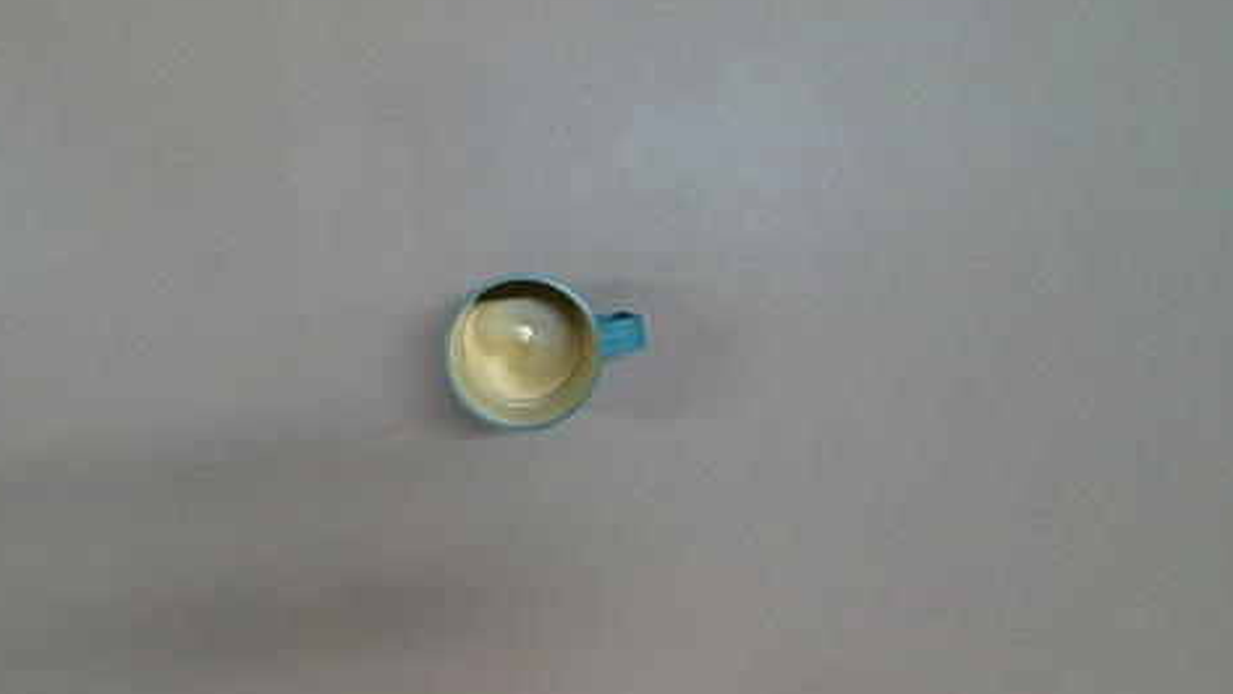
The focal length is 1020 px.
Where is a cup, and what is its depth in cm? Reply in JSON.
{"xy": [524, 349], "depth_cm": 61.3}
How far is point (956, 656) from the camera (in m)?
0.650
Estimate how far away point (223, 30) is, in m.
0.585
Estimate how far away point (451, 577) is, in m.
0.649
